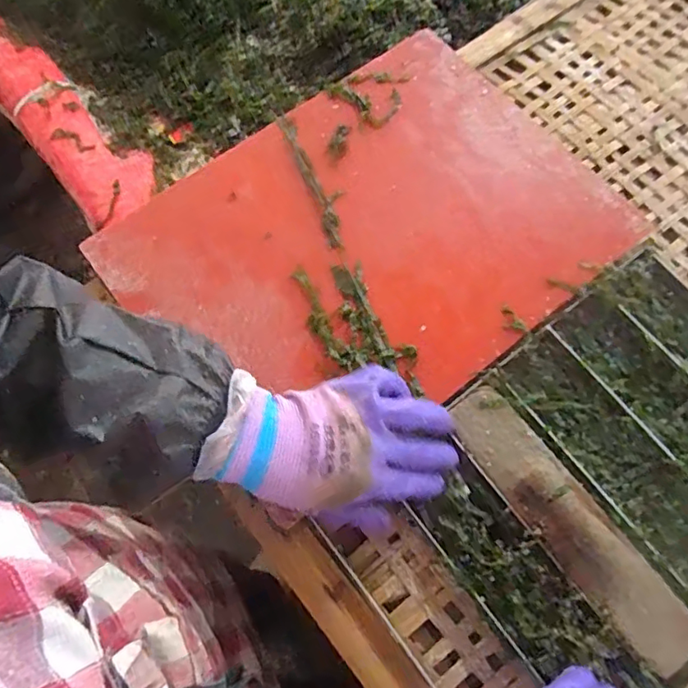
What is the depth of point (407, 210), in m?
0.460
